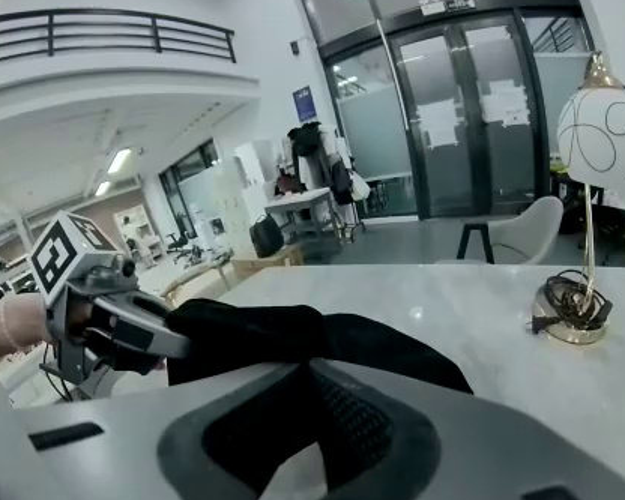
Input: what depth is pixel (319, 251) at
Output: Roughly 2.79 meters
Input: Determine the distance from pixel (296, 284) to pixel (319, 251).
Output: Roughly 2.14 meters
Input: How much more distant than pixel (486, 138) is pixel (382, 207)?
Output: Roughly 1.14 meters
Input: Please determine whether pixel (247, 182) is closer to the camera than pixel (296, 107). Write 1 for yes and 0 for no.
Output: 0
